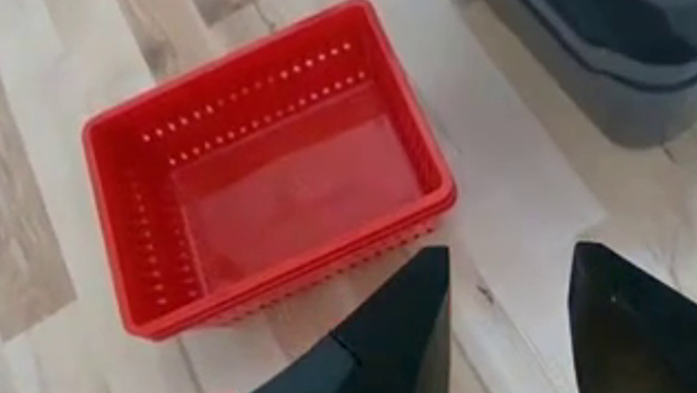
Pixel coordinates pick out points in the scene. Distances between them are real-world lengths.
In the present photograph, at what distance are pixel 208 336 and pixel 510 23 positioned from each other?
23.4cm

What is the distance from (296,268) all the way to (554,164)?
14.9 cm

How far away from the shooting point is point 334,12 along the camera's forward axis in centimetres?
35.0

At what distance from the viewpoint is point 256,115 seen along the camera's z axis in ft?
1.308

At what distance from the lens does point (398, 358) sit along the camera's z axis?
0.232 ft

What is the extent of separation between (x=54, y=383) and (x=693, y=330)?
397 mm

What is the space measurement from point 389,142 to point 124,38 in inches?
7.83

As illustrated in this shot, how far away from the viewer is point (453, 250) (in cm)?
37.3

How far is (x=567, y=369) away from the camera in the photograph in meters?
0.339

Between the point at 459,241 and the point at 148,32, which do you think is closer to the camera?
the point at 459,241

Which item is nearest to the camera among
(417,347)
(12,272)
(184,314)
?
(417,347)

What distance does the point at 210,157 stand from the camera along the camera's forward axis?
411 mm

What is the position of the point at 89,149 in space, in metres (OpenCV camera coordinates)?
(-0.122, -0.023, 0.359)

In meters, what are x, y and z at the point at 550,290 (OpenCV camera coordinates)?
(0.102, 0.047, 0.353)

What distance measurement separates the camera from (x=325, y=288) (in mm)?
384

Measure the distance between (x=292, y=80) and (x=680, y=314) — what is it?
322mm

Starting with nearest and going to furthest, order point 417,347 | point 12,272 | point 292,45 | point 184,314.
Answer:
point 417,347
point 184,314
point 292,45
point 12,272

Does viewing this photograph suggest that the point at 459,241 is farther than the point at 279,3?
No

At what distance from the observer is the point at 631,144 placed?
0.357m

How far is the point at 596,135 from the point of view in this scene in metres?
0.371

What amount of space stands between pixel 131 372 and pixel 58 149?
0.149 metres

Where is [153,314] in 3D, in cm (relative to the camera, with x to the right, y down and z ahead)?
(-8.7, 5.3, 34.1)

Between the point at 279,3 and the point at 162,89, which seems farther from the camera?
the point at 279,3
